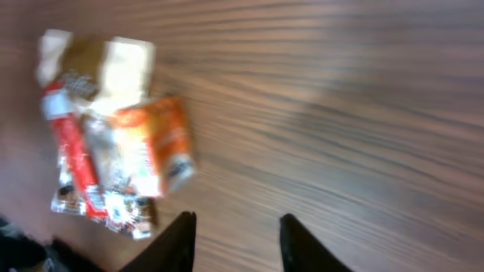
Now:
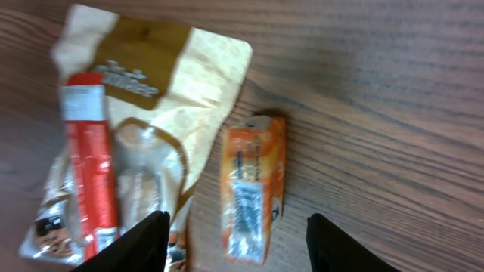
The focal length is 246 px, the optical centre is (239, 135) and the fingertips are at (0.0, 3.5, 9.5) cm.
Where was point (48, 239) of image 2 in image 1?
[67, 197]
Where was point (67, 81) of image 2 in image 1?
[49, 88]
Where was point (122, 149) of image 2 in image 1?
[90, 133]
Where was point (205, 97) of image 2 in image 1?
[128, 88]
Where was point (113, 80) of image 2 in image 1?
[72, 83]
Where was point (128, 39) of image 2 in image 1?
[78, 51]
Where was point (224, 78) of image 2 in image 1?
[139, 72]
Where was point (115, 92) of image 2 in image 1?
[75, 92]
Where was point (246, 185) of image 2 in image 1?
[139, 146]
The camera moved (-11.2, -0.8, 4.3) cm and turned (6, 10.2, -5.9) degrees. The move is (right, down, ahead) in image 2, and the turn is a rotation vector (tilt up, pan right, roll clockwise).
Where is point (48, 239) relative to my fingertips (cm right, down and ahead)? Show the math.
Match in image 1: (67, 197)
Lens distortion: small
With the camera's turn undone = (67, 197) rotated by (-6, -10.2, 5.9) degrees = (-24, 214)
Parallax in x = -24 − 48 = -72 px
Pixels from centre = -24 − 239 = -263 px
Depth = (focal length × move right − pixels from centre × move ahead) / parallax = (246 × (-11.2) − (-263) × 4.3) / (-72) = (-2755.2 − (-1130.9)) / (-72) = -1624.3 / (-72) = 22.6 cm
Right of the camera ≈ -17.9 cm
Down from the camera ≈ 9.7 cm
From the fingertips = (right, down, depth) − fingertips = (-17.9, 9.7, 22.6) − (0.0, 3.5, 9.5) = (-17.9, 6.2, 13.1) cm
Would the fingertips close on that exact spot? no
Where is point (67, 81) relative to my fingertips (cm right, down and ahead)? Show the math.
Match in image 1: (49, 88)
Lens distortion: small
With the camera's turn undone = (49, 88) rotated by (-6, -10.2, 5.9) degrees = (-22, 84)
Parallax in x = -22 − 67 = -89 px
Pixels from centre = -22 − 239 = -261 px
Depth = (focal length × move right − pixels from centre × move ahead) / parallax = (246 × (-11.2) − (-261) × 4.3) / (-89) = (-2755.2 − (-1122.3)) / (-89) = -1632.9 / (-89) = 18.3 cm
Right of the camera = (x − centre x) × depth / focal length = (67 − 239) × 18.3 / 246 = -12.8 cm
Down from the camera = (y − centre y) × depth / focal length = (81 − 135) × 18.3 / 246 = -4.0 cm
From the fingertips = (right, down, depth) − fingertips = (-12.8, -4.0, 18.3) − (0.0, 3.5, 9.5) = (-12.8, -7.5, 8.8) cm
Would the fingertips close on that exact spot? no
